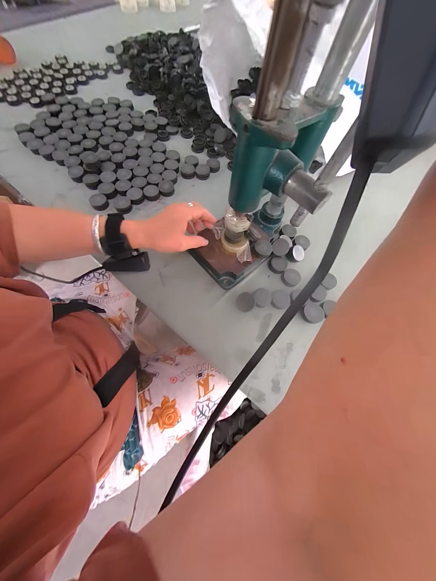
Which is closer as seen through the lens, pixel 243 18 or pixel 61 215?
pixel 61 215

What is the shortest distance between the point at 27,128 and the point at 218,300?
622 mm

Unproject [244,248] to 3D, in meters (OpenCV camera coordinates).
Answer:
(0.048, -0.074, 0.331)

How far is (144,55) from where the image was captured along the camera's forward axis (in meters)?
0.583

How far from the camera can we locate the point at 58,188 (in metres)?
0.403

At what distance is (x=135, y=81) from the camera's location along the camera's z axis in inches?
22.50

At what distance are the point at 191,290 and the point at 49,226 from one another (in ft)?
0.704

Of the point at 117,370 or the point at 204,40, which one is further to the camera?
the point at 204,40

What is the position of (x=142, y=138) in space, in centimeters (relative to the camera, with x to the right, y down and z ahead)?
(-19.3, -39.0, 47.8)

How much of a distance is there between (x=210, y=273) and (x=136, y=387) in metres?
0.242

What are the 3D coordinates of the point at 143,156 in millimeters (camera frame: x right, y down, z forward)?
(-179, -321, 446)

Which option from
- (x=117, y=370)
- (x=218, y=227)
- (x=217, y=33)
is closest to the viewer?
(x=117, y=370)

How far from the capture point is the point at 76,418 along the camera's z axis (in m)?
0.166

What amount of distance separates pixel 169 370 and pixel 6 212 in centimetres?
31.9

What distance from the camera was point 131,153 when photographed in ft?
1.472

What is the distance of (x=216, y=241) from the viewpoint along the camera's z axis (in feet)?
1.134

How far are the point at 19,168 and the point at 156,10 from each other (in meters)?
1.004

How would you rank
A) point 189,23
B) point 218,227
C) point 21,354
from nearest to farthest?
point 21,354 → point 218,227 → point 189,23

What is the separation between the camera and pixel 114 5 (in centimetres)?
78.5

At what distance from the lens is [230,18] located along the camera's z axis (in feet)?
1.176

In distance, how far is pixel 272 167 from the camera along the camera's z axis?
205mm

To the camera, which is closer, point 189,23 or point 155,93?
point 155,93
